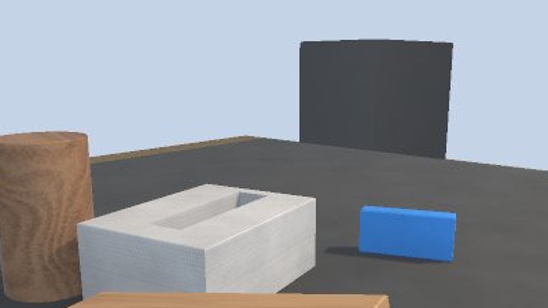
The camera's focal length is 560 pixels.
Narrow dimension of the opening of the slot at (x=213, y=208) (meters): 0.021
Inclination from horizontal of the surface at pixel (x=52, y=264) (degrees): 90
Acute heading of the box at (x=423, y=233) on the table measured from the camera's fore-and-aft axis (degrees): 70
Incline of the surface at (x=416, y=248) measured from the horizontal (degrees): 90
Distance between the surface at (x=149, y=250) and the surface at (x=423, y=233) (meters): 0.174
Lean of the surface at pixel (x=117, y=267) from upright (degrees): 0
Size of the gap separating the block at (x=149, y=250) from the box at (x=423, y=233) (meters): 0.039
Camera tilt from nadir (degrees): 81
